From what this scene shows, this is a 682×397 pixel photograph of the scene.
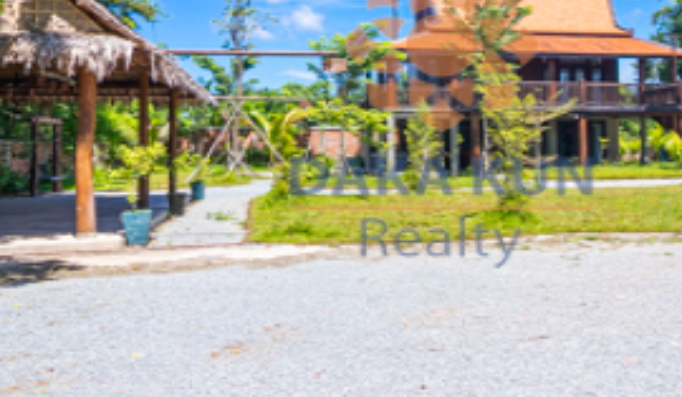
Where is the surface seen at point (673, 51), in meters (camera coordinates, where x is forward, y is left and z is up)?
(24.33, -12.37, 5.41)

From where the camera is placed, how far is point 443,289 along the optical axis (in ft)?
22.5

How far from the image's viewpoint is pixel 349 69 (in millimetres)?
25782

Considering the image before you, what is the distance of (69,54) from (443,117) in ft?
57.7

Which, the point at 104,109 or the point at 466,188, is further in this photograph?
the point at 104,109

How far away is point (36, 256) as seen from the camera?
9560mm

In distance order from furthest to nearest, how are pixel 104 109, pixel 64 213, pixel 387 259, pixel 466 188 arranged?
pixel 104 109
pixel 466 188
pixel 64 213
pixel 387 259

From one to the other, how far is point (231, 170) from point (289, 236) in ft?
50.3

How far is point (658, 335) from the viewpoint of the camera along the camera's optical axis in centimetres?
496

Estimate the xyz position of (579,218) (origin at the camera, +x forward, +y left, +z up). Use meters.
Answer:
(11.74, -4.12, -0.34)

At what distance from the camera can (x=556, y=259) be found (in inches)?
330

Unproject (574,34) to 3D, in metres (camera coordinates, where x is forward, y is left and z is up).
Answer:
(27.11, -9.54, 6.67)

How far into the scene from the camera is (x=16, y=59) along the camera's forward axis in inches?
370

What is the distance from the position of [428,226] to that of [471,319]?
18.4 ft

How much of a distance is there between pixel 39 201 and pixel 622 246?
14.3 meters

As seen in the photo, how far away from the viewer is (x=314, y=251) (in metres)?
9.34

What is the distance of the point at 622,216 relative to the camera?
11909 mm

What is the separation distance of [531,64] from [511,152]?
17504 mm

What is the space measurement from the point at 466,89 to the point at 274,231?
15855 mm

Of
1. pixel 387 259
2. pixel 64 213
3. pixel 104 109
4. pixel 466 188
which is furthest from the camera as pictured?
pixel 104 109

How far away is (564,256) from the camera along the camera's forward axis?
855 centimetres

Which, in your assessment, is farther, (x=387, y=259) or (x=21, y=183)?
(x=21, y=183)

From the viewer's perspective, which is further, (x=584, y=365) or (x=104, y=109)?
(x=104, y=109)
